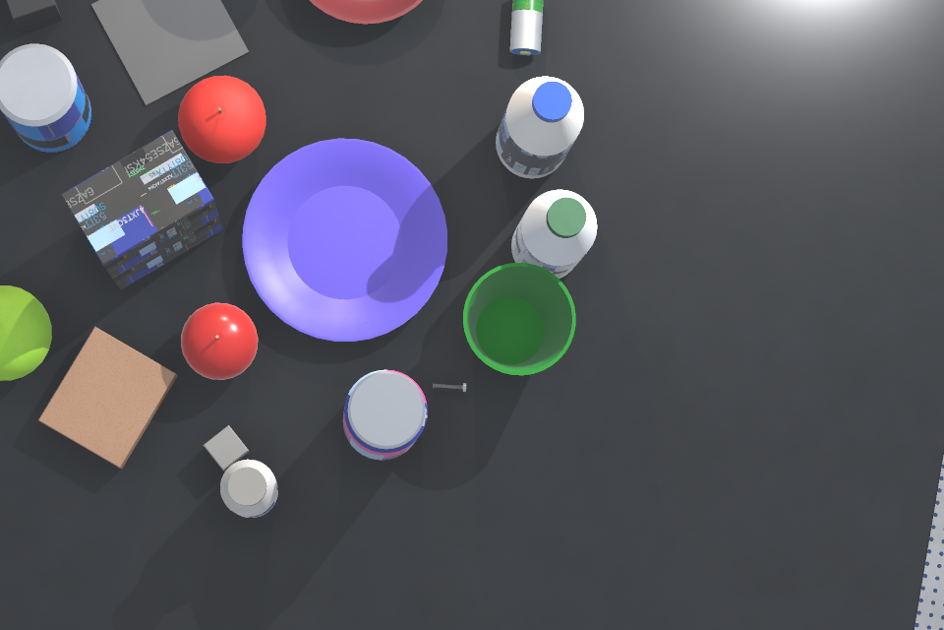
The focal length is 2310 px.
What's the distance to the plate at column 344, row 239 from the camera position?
Depth: 1.93m.
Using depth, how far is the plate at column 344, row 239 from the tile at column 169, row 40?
Best guess: 0.22m.
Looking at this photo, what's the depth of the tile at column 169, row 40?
The camera is 1.94m from the tile at column 169, row 40.
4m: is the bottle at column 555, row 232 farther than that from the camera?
No.
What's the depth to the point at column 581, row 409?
Depth: 1.93m.
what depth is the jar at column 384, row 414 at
It's 1.77m away.
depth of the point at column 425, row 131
It's about 1.95m away.
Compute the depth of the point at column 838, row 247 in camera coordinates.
Close to 1.96m.
